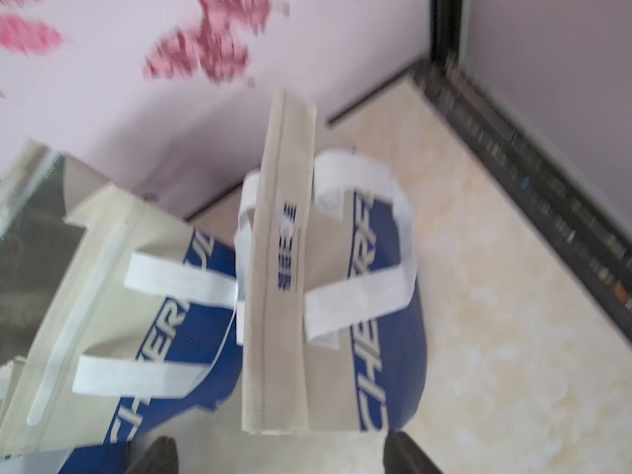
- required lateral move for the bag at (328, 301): right
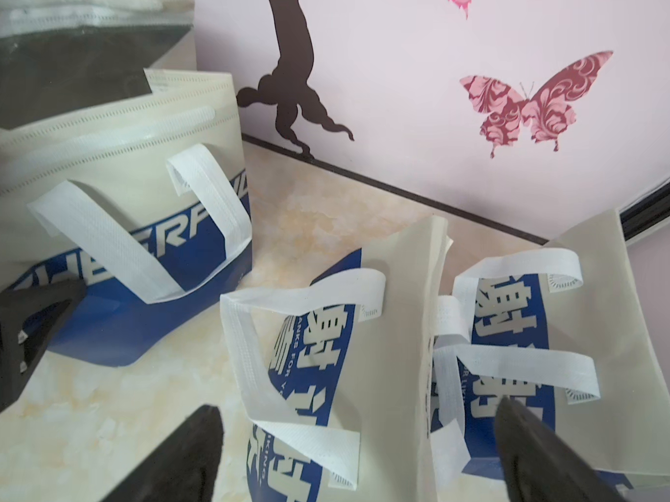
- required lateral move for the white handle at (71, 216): left
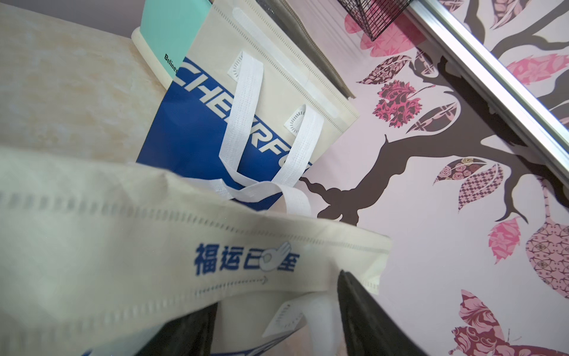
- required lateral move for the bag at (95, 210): left
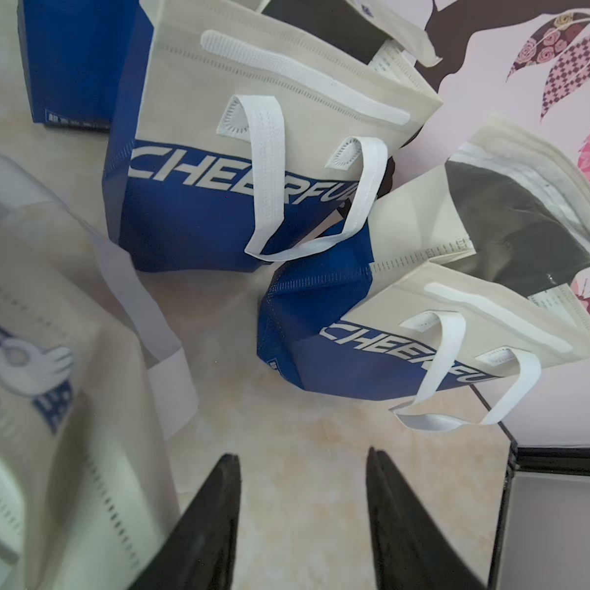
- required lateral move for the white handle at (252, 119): left
